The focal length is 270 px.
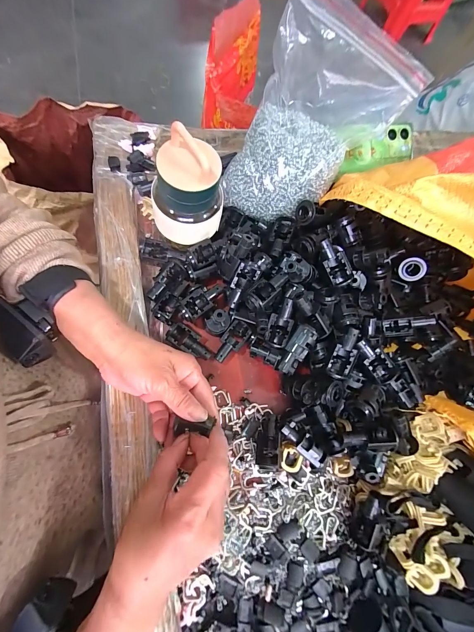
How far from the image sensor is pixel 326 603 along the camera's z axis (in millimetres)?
265

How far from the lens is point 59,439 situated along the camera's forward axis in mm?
245

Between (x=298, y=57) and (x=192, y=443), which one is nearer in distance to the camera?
(x=192, y=443)

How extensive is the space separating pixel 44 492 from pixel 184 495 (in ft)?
0.446

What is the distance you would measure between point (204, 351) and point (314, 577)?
240 millimetres

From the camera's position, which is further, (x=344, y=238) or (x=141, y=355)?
(x=344, y=238)

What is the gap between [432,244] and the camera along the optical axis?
375mm

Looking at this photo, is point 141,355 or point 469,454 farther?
point 469,454

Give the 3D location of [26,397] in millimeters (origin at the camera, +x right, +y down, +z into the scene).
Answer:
(-179, 69, 224)

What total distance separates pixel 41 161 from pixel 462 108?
105.0 centimetres

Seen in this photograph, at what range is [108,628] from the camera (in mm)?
171

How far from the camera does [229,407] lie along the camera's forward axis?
30.4cm

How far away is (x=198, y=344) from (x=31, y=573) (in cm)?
23.1

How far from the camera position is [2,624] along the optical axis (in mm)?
212

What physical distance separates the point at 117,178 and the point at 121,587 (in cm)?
39.0

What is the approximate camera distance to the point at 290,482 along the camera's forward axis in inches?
11.38

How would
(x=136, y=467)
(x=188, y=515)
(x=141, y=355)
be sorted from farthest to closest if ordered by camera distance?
(x=136, y=467) > (x=141, y=355) > (x=188, y=515)

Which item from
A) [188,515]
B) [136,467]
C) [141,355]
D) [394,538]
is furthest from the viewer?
[394,538]

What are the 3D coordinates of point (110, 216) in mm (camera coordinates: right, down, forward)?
(-152, -119, 319)

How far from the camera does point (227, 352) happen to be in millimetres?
304

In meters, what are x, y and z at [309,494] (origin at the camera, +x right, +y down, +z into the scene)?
(0.075, 0.187, 0.291)

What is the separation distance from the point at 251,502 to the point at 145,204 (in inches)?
14.22

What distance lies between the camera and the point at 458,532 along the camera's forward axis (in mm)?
296
